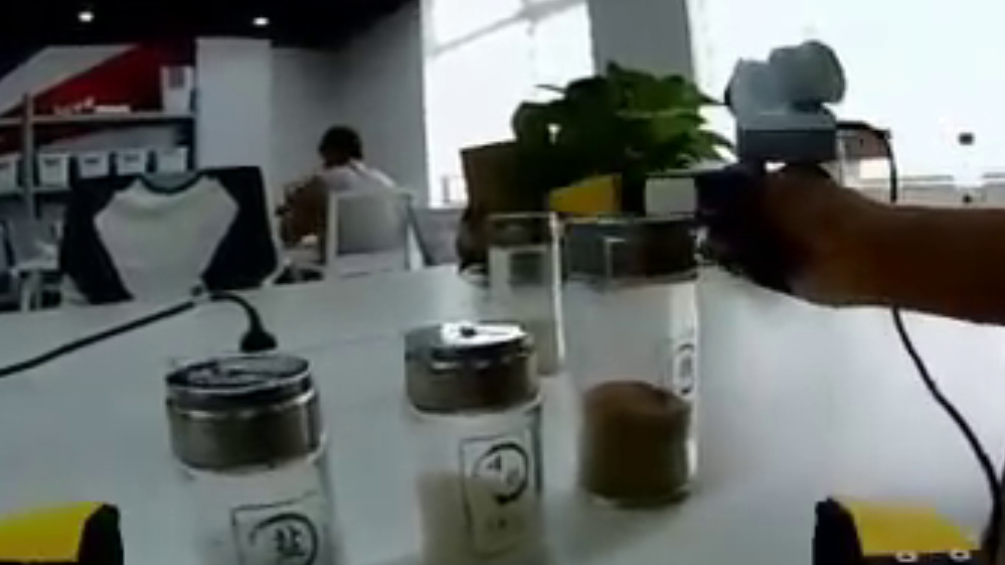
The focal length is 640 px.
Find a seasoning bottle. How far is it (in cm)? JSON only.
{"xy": [469, 370], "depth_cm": 19.4}
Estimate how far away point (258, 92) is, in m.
5.186
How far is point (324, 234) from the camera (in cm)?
277.8
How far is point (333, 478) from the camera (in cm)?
29.7
